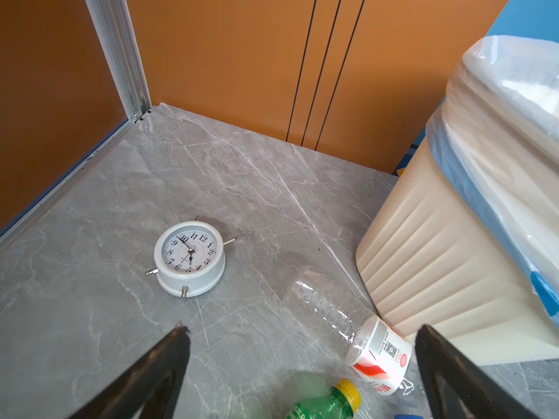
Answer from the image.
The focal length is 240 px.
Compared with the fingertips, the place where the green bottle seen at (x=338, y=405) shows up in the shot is lower.
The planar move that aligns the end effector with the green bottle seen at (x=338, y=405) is 2 inches to the right and 8 inches down.
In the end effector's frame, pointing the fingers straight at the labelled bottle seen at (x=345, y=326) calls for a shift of 2 inches to the right and 6 inches down.
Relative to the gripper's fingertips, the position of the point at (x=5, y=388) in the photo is lower.
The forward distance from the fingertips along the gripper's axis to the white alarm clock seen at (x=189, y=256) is 7 inches.
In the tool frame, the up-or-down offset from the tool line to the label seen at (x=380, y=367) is 7 inches down.
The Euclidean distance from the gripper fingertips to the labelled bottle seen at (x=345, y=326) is 8 inches.
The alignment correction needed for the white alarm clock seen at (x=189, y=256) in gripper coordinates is 6 inches to the left and 4 inches down.
